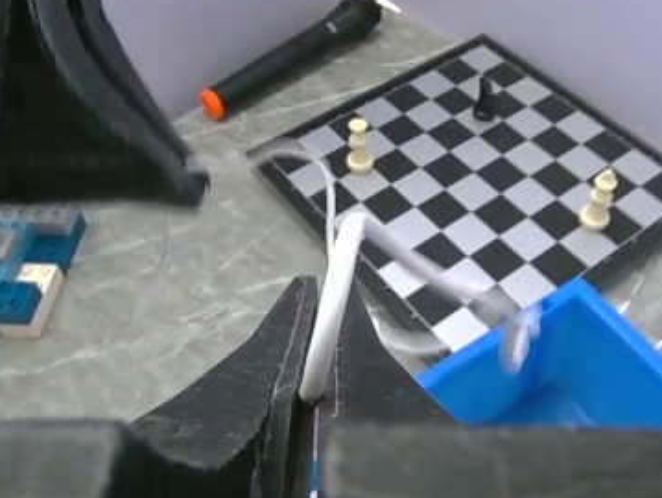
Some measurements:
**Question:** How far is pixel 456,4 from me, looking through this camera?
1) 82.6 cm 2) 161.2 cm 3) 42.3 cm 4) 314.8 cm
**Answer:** 1)

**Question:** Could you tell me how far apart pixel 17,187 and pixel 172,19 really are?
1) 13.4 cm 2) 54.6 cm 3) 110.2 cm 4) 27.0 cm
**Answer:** 2)

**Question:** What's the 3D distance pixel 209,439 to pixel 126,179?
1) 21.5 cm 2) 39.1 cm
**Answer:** 1)

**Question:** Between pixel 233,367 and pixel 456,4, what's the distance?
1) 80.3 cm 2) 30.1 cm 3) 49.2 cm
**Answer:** 1)

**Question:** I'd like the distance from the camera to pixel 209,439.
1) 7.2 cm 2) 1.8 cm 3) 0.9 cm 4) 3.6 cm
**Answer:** 1)

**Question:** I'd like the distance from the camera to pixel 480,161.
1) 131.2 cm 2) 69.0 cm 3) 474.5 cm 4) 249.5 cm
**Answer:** 2)

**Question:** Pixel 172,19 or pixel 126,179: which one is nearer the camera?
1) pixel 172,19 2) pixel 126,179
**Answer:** 2)

